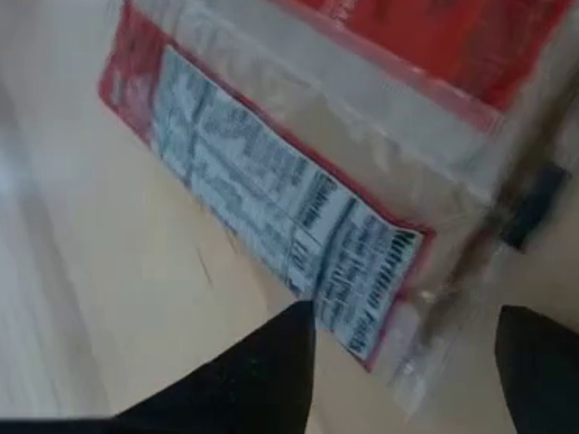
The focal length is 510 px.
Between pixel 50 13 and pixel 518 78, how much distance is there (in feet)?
0.72

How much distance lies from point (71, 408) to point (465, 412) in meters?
0.20

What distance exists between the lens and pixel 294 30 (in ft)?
0.41

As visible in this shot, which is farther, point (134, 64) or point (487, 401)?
point (134, 64)

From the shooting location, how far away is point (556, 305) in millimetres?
88

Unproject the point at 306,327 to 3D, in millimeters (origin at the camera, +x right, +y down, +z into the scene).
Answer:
(3, 20, 93)

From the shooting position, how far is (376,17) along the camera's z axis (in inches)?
4.20

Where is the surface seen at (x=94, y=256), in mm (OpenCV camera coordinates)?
(-78, 17, 221)

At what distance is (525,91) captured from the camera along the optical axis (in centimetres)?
8.6

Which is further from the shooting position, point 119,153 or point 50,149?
point 50,149

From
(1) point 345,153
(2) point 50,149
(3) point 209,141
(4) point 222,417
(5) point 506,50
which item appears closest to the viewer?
(4) point 222,417

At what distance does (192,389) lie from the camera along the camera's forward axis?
6.8 cm

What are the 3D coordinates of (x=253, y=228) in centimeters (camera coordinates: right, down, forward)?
(-0.9, 0.3, 14.1)

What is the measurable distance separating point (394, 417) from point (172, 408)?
0.07m

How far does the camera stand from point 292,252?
0.13 metres

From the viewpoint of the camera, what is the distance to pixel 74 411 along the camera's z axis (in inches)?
9.32

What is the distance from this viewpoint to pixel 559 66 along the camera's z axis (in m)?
0.08

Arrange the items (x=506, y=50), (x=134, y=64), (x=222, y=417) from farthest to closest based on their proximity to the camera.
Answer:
1. (x=134, y=64)
2. (x=506, y=50)
3. (x=222, y=417)

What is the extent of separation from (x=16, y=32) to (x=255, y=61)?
0.18 m

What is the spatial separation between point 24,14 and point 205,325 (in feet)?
0.61

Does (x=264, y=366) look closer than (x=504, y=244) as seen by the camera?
Yes

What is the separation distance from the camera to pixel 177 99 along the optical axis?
16.2 cm

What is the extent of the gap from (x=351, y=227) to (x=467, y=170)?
29 mm
